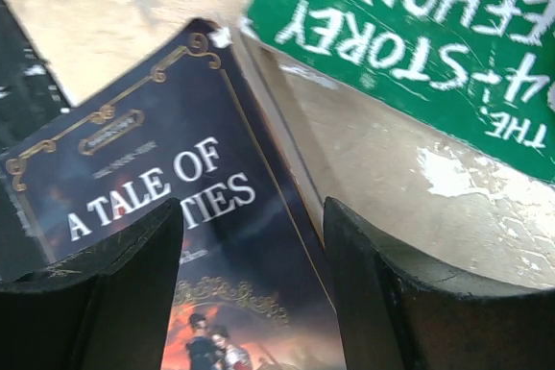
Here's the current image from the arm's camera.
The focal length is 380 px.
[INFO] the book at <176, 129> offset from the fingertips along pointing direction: 4 cm
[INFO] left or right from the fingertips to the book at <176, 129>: Left
